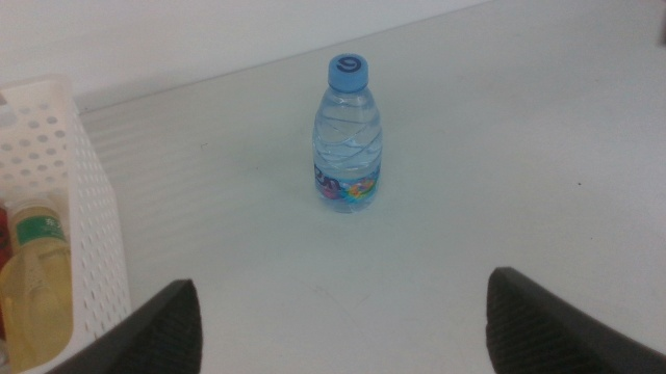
Relative to my fingers, the yellow tea bottle is on my left.
The yellow tea bottle has a depth from the camera of 35.8 cm.
